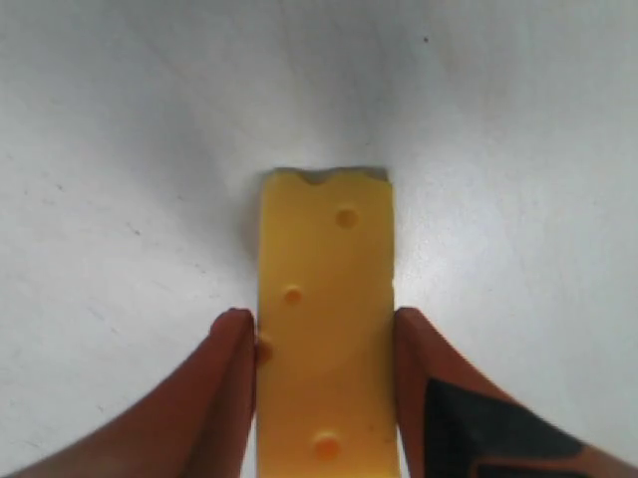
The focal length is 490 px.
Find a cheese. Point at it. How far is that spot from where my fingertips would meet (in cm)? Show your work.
Where the fingertips would meet: pixel (324, 347), depth ~ 12.0 cm
Cheese: pixel (326, 420), depth ~ 10.9 cm
Ahead = object depth - fingertip depth = 10.9 - 12.0 = -1.1 cm
Right of the fingertips ~ 0.0 cm
Down from the fingertips ~ 1.3 cm
Straight-line distance = sqrt(ahead**2 + right**2 + down**2) = sqrt((-1.1)**2 + 0.0**2 + 1.3**2) = 1.7 cm
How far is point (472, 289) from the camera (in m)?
0.15
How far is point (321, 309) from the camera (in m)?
0.11
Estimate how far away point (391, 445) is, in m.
0.11
